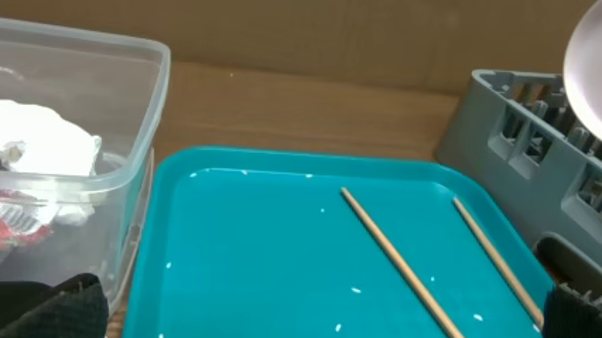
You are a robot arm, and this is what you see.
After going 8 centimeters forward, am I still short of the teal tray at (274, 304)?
yep
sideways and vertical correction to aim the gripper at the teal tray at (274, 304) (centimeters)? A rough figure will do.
3 left, 15 down
